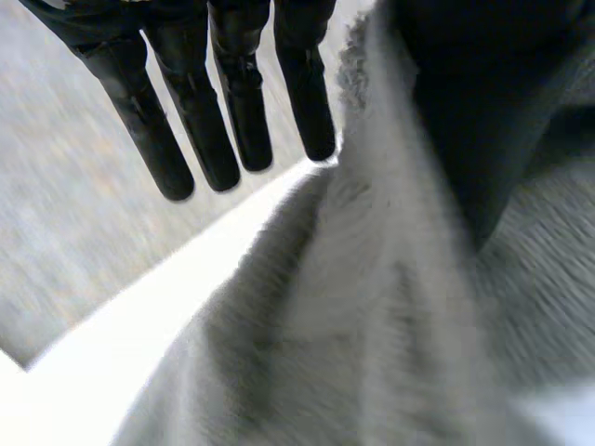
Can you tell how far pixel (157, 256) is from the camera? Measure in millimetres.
583
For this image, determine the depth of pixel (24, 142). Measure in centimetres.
50.0
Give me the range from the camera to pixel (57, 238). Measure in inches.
20.9
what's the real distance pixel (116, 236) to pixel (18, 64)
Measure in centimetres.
26.2
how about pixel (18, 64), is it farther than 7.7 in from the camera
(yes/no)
Yes
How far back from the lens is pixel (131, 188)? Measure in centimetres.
55.4
